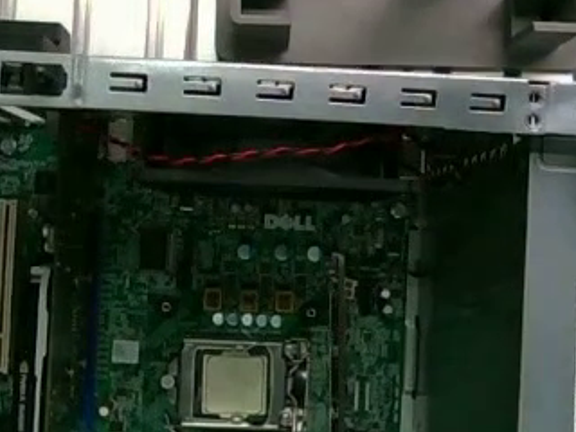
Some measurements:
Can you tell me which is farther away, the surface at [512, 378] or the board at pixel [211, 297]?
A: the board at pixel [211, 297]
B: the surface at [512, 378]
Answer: A
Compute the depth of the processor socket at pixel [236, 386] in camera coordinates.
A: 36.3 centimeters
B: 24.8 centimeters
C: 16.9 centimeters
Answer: A
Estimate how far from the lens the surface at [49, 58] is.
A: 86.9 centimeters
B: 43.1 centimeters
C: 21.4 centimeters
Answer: C
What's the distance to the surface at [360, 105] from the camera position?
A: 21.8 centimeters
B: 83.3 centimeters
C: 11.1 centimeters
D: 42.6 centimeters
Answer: A
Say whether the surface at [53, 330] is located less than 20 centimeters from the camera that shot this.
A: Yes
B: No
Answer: B
